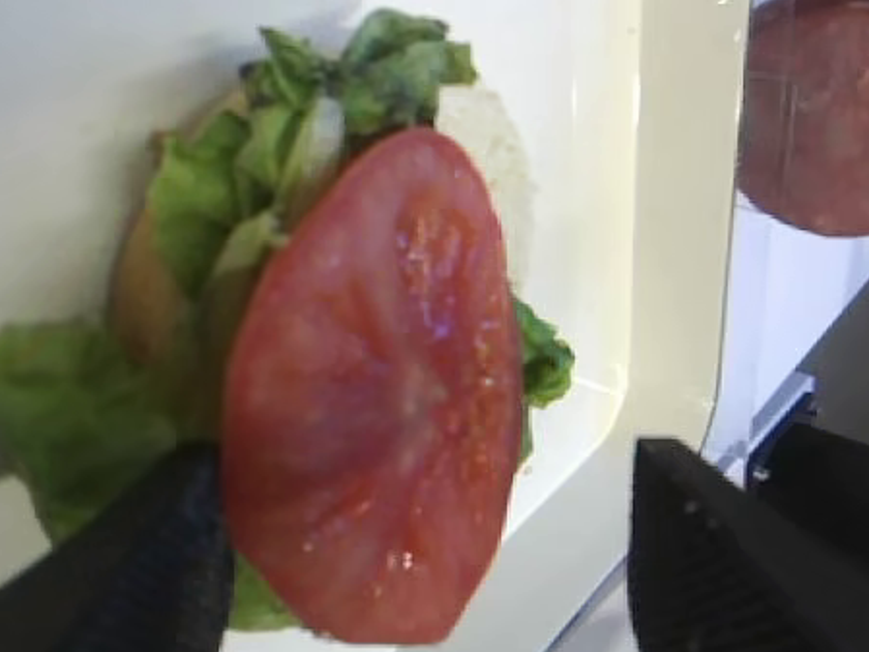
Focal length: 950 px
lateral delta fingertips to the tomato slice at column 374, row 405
Left by 8 mm.
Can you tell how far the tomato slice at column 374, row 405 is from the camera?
~121 mm.
